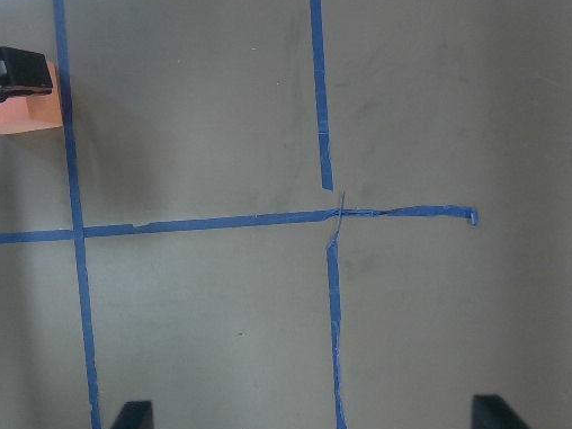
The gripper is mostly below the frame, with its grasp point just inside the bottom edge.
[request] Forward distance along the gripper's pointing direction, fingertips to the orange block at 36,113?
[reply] roughly 31.1 centimeters
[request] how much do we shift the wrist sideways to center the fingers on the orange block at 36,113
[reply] left by 22.0 centimeters
